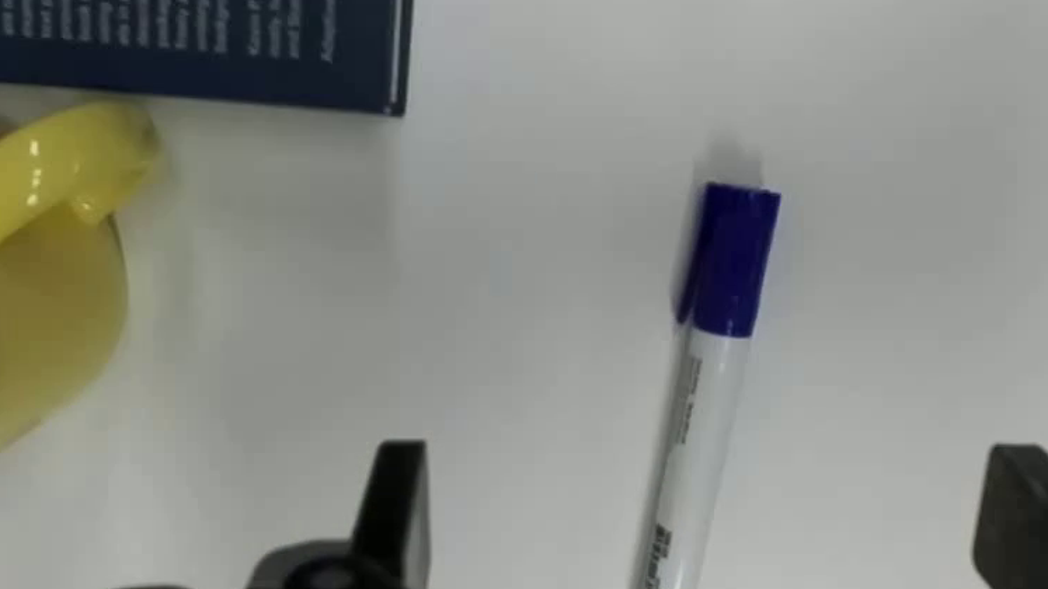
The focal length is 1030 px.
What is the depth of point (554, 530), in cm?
29.1
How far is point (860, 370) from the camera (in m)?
0.27
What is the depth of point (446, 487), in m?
0.29
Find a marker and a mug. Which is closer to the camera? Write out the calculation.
Marker: pixel (702, 436), depth: about 27.0 cm
Mug: pixel (51, 309), depth: about 23.1 cm
Depths: 23.1 < 27.0
Answer: mug
